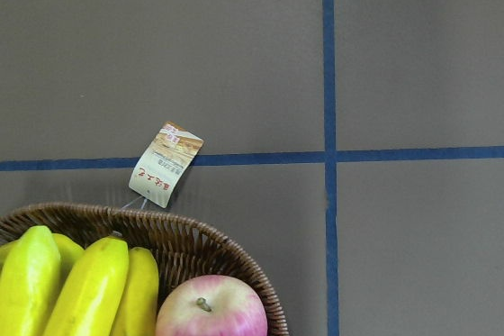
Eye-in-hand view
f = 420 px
How wide do my fingers need to spread to hold the paper tag, in cm? A rough figure will do.
Answer:
4
Measure longest side of the paper tag. [cm] A rough figure will do.
Answer:
7
the depth at the apple located at (x=211, y=321), in cm? A rough figure will do.
Answer:
29
